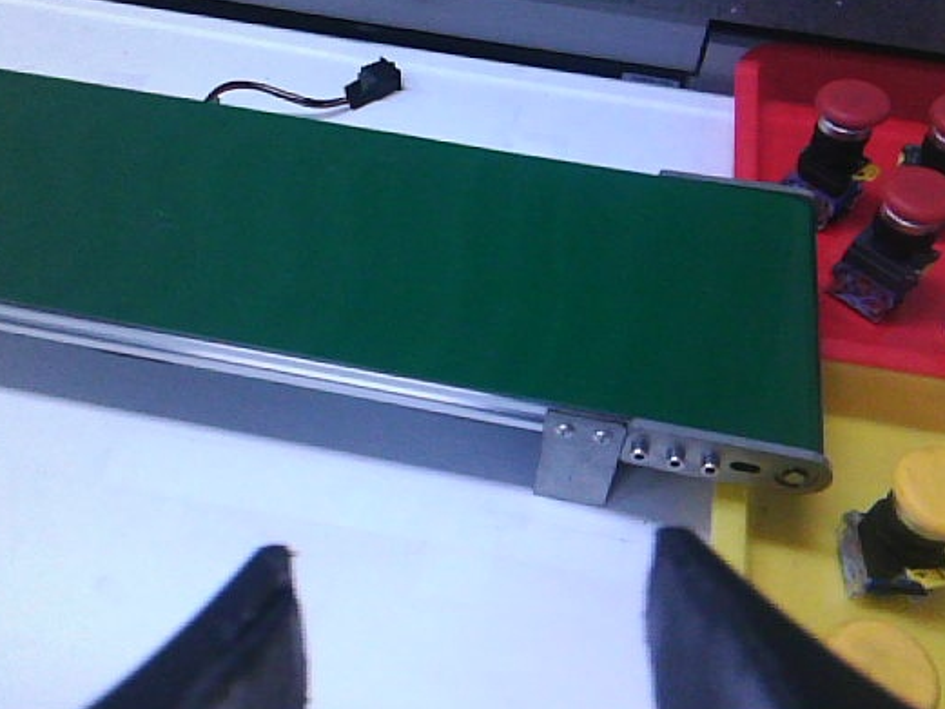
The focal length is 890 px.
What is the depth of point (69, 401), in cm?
44.2
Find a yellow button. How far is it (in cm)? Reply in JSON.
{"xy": [944, 494], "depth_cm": 33.2}
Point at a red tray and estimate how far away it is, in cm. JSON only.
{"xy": [779, 77], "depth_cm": 57.6}
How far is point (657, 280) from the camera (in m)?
0.405
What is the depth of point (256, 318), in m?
0.386
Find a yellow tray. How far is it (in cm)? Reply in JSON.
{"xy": [779, 539], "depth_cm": 40.3}
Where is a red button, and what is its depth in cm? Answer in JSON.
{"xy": [851, 104], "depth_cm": 46.8}
